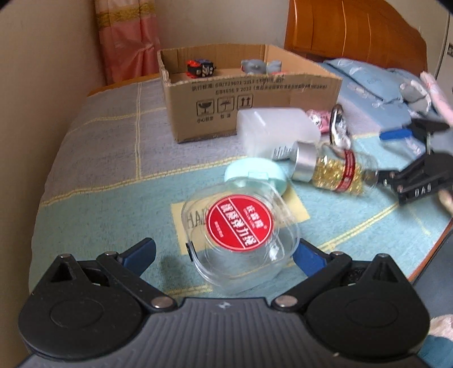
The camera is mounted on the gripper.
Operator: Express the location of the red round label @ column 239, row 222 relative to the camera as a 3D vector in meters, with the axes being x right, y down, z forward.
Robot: [0.010, 0.021, 0.134]
